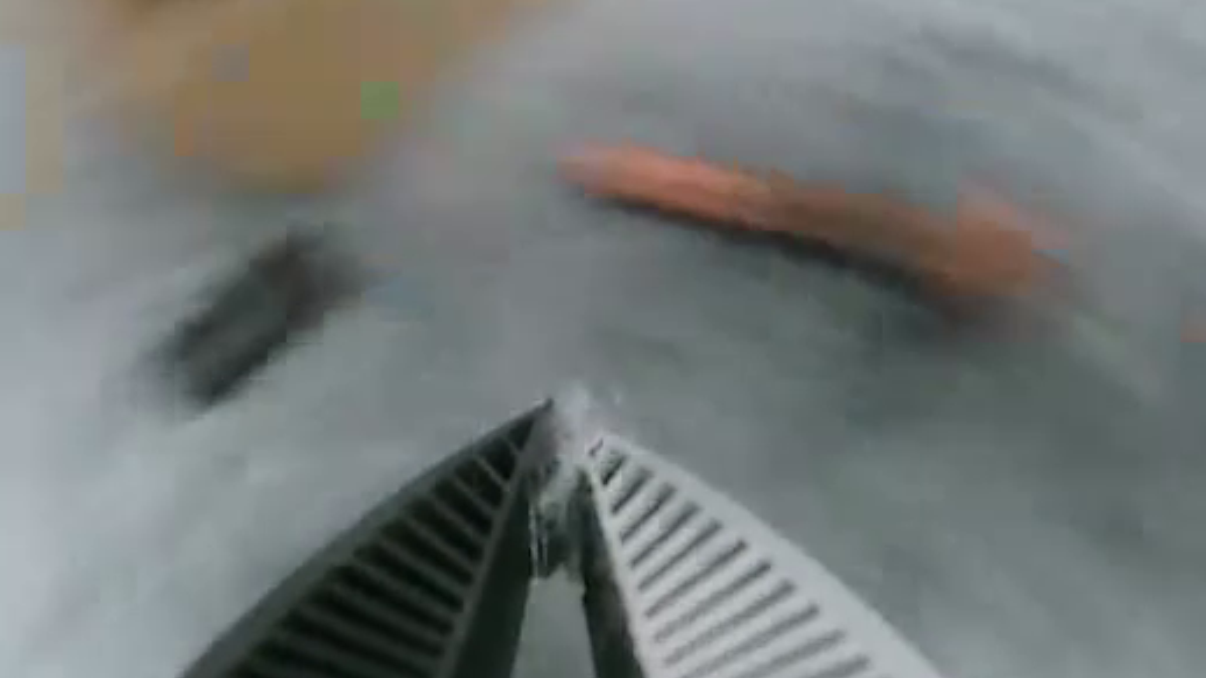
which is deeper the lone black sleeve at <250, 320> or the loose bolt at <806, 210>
The lone black sleeve
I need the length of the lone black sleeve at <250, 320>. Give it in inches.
Roughly 1.8 inches
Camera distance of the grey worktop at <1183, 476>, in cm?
Roughly 14.0 centimetres
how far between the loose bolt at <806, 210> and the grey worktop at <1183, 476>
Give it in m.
Roughly 0.064 metres
